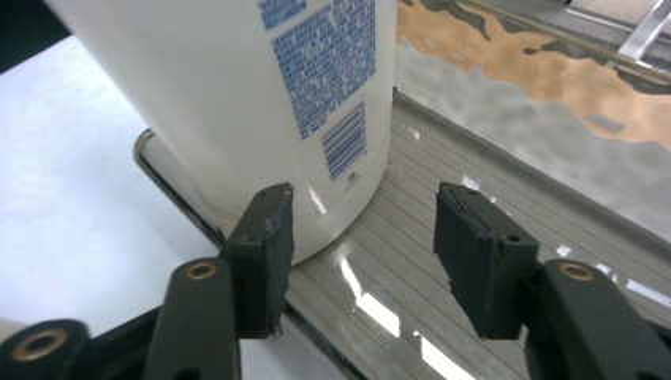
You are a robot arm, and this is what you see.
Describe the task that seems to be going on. The gripper seems to be picking up or putting down a white container on a ribbed surface.
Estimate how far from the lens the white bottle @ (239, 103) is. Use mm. Roughly 86 mm
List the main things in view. White container, ribbed surface, black gripper fingers
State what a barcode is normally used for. It is scanned to identify a product.
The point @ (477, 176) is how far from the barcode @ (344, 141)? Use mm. Roughly 106 mm
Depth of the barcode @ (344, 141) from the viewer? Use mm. Roughly 123 mm
